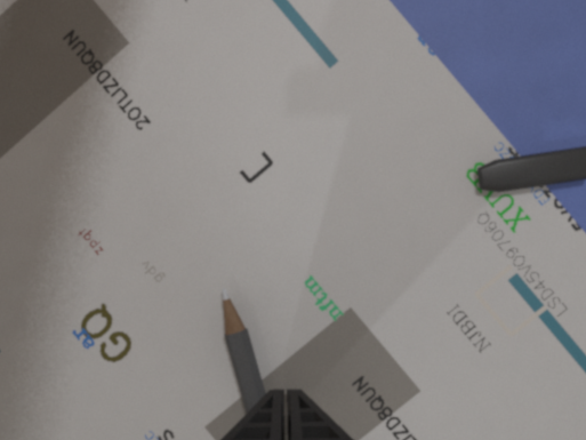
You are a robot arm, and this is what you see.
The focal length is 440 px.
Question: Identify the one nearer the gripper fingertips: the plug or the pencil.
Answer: the pencil

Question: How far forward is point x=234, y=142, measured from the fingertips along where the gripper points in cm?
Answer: about 1.1 cm

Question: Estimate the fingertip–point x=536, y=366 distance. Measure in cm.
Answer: about 9.4 cm

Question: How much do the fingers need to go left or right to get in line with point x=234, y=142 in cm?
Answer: left by 1.9 cm

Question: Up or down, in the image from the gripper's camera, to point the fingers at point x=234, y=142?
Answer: up

